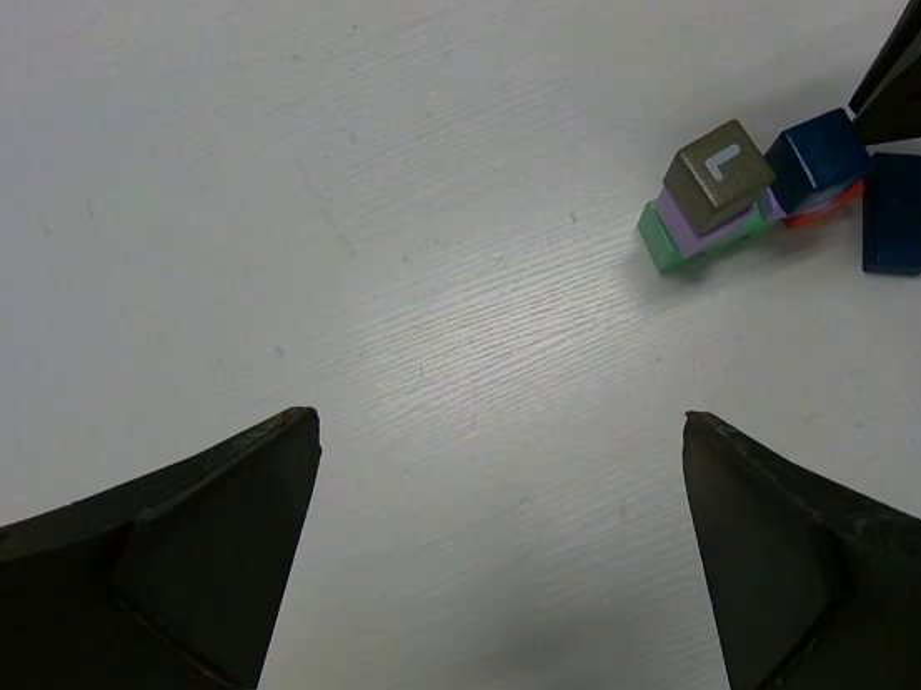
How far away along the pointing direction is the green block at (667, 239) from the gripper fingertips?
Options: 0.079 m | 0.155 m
0.155 m
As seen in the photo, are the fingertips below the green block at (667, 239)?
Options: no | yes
yes
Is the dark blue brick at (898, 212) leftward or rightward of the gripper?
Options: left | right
right
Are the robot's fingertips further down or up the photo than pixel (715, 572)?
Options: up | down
up
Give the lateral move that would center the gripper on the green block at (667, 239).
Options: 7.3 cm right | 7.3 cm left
7.3 cm right
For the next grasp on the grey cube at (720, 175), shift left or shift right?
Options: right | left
right
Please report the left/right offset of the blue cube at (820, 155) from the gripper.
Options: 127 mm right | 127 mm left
127 mm right
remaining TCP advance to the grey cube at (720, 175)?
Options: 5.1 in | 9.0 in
5.1 in
